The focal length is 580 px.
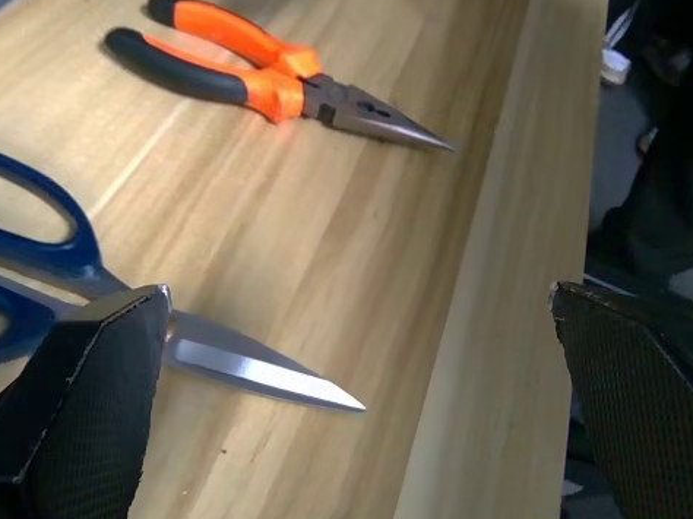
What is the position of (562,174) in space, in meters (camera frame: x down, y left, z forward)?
(-0.042, -0.106, 0.290)

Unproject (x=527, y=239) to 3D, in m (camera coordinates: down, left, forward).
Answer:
(-0.009, -0.078, 0.258)

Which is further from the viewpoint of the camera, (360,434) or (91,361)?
(360,434)

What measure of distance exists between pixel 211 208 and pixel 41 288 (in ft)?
0.216

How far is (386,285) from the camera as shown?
22.2cm

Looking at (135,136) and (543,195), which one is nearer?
(135,136)

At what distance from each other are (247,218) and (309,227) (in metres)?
0.024

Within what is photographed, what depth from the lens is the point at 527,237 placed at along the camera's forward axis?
25.8 centimetres

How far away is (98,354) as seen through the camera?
0.072 m

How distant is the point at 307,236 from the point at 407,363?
0.061 m

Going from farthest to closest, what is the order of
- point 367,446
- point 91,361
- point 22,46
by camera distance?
point 22,46, point 367,446, point 91,361

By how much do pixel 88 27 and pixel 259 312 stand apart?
15.6 centimetres

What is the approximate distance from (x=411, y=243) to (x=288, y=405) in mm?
88

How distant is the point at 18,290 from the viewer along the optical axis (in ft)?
0.574

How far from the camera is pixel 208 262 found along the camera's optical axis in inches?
7.99

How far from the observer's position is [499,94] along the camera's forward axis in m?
0.311

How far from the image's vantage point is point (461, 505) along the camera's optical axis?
0.183 metres

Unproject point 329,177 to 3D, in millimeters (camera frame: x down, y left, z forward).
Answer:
(-35, 7, 244)

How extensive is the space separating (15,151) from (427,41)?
0.213m

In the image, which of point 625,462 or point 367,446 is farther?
point 367,446

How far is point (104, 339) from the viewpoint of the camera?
74mm

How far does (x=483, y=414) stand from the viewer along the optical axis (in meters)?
0.203

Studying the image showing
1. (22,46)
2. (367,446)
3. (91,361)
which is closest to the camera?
(91,361)
